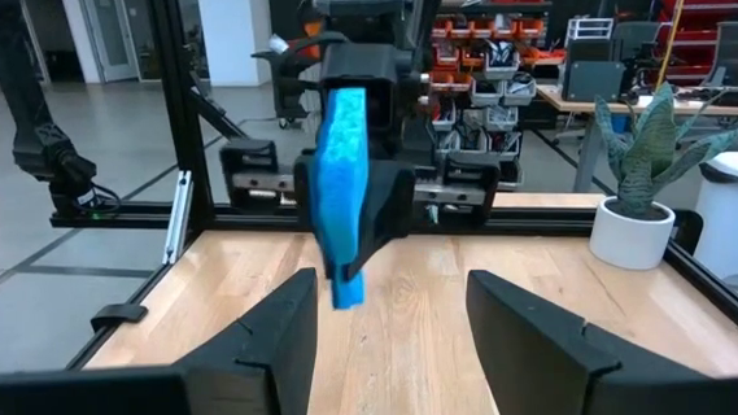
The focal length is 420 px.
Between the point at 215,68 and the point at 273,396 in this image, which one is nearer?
the point at 273,396

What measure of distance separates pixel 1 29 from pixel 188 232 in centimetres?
38.3

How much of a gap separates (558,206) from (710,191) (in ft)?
5.015

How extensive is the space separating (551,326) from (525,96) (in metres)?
2.249

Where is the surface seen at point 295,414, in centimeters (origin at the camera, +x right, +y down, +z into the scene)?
(-1.4, 3.8, 7.7)

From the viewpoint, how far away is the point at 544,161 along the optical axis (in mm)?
3550

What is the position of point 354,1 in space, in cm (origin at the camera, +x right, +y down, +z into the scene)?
(-1.0, -14.1, 28.8)

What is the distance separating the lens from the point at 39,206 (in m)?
2.872

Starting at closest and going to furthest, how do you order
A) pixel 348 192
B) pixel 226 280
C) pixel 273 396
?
pixel 273 396 → pixel 348 192 → pixel 226 280

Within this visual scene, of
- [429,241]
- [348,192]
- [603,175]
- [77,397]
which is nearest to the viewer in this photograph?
[77,397]

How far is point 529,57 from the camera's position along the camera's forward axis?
209.1 cm

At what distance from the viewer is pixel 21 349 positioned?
1602mm

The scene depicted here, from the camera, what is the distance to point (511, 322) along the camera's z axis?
0.083 m

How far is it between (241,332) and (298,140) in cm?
384.8

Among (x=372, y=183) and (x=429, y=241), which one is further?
(x=429, y=241)

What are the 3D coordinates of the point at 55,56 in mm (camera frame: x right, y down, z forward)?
(-4033, -1940, 5272)

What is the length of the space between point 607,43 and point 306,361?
243.5 centimetres

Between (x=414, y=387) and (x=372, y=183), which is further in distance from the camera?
(x=414, y=387)

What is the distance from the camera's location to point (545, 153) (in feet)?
12.264

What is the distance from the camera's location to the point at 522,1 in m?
2.010

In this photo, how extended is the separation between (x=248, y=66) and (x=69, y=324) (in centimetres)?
409.3

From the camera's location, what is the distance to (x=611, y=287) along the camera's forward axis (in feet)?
1.826

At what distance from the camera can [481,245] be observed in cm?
66.2
